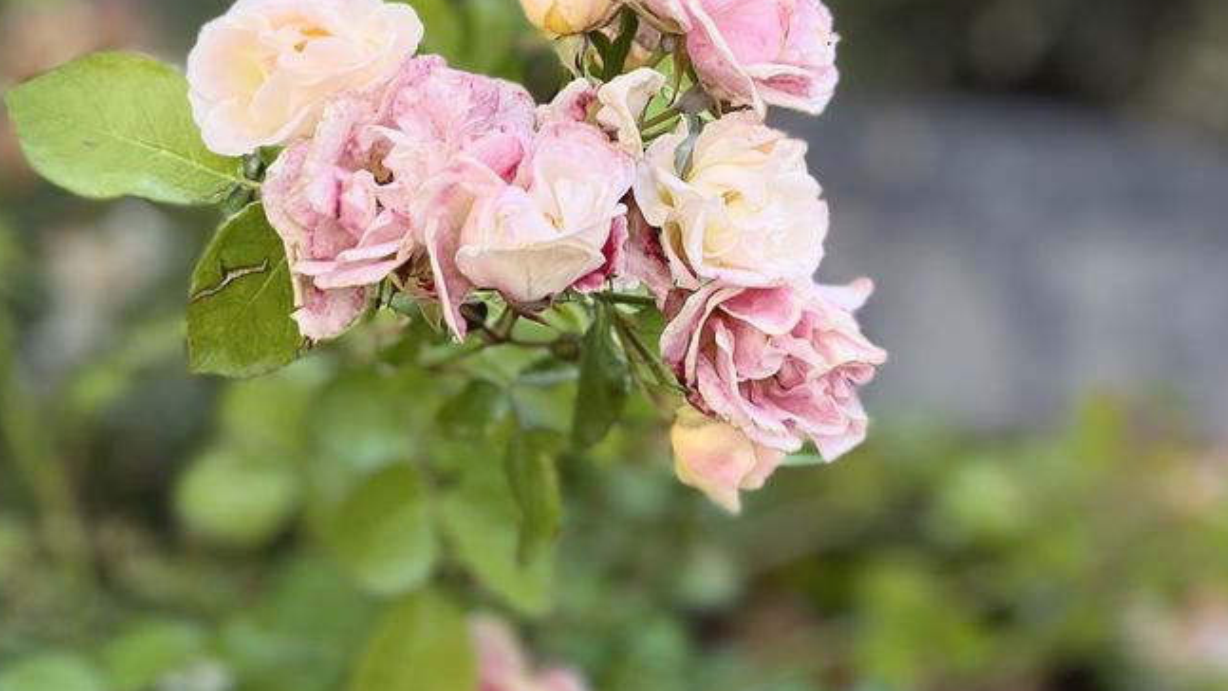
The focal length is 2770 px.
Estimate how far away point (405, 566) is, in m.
0.573
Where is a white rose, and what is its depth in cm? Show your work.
Location: (291, 61)
Edges: (192, 105), (412, 10)
Span in pixels = √((412 − 192)² + (105 − 10)²) = 240 px
Physical span ≈ 4.1 cm
Depth = focal length × physical span / span in pixels = 2770 × 4.1 / 240 = 47.3 cm
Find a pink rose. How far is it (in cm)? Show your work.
Location: (448, 162)
Edges: (450, 331), (456, 67)
Span in pixels = √((456 − 450)² + (331 − 67)²) = 264 px
Physical span ≈ 4.4 cm
Depth = focal length × physical span / span in pixels = 2770 × 4.4 / 264 = 46.2 cm
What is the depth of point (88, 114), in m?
0.492
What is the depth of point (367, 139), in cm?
46.6
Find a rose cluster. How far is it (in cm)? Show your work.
Location: (581, 156)
Edges: (236, 0), (864, 287)
Span in pixels = √((864 − 236)² + (287 − 0)²) = 690 px
Physical span ≈ 11.7 cm
Depth = focal length × physical span / span in pixels = 2770 × 11.7 / 690 = 47.0 cm
